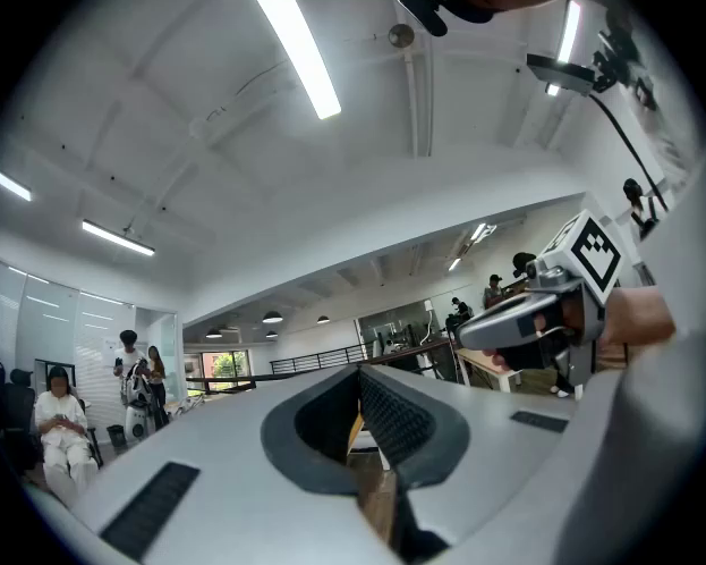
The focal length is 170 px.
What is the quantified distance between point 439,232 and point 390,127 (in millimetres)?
1629

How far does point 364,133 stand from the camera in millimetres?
1933

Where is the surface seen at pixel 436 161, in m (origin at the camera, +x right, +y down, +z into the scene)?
(1.208, -1.740, 2.024)

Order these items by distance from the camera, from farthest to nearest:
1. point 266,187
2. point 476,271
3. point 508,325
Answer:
point 476,271 > point 266,187 > point 508,325

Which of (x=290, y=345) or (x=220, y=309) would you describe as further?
(x=290, y=345)

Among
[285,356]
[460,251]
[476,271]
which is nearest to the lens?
[460,251]

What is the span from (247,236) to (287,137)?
5.637 feet

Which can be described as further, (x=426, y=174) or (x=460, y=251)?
(x=460, y=251)

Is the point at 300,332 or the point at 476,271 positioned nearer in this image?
the point at 476,271

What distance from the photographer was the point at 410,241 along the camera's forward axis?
1.92m

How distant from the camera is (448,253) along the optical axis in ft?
18.97

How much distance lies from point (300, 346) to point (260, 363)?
2.14 m

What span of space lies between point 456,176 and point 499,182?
0.63 m

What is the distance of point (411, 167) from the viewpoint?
2.11 m

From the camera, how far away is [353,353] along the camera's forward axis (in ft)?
21.88

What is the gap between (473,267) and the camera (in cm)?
598.4

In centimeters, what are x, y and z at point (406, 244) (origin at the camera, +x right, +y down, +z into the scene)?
(63.2, -45.2, 195.8)

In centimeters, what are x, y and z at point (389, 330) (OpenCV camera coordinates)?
(145.7, 193.8, 666.1)

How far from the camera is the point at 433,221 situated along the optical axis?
1848 millimetres

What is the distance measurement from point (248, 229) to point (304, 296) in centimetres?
421.6

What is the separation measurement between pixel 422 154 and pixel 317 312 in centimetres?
650.3

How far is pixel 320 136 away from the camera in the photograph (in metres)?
1.88

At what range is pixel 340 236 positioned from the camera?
6.987 ft
